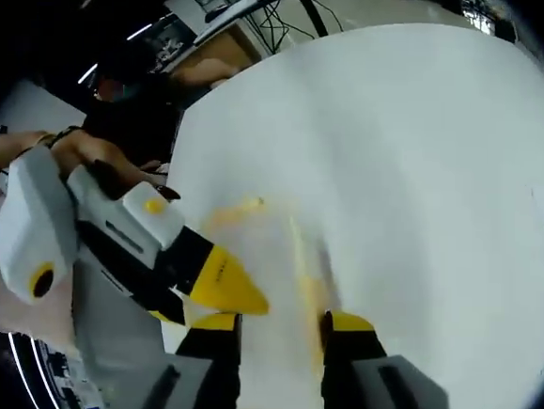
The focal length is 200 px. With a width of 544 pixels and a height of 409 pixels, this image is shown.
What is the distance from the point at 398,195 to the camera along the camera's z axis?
0.163 m

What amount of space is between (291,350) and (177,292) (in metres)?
0.190

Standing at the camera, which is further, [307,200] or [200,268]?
[307,200]

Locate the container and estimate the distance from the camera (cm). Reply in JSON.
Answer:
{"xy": [260, 248], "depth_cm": 21.5}

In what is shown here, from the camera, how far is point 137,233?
0.228 feet

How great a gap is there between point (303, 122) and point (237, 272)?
22.2 cm

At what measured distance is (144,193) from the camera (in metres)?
0.076

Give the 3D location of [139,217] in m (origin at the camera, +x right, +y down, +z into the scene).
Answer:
(-0.054, 0.005, 0.068)

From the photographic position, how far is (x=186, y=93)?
741 millimetres

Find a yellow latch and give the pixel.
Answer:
(309, 281)

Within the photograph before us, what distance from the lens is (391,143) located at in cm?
18.2

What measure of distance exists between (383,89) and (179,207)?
0.369 m

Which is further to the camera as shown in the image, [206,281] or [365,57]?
[365,57]

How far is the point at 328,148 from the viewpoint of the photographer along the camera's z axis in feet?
0.716

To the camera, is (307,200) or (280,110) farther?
(280,110)

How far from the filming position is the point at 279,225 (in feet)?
0.701

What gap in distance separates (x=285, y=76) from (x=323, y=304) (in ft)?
1.199

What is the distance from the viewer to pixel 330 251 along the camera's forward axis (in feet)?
0.585

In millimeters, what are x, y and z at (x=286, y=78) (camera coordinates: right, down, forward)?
(23, -232, 310)
